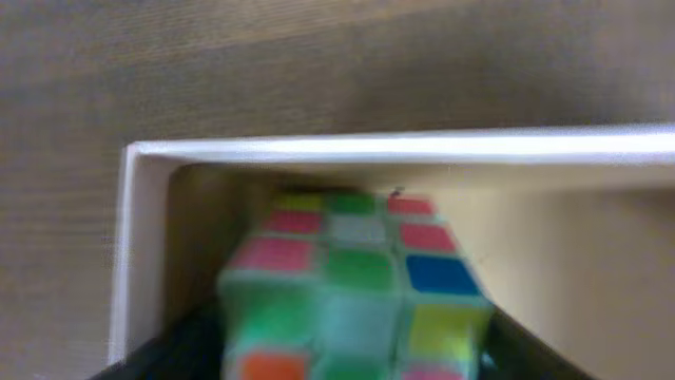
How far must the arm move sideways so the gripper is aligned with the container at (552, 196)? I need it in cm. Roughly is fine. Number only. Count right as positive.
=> +10
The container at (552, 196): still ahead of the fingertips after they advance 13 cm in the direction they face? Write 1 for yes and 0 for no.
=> 0
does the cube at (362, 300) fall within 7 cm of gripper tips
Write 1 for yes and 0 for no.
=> 1
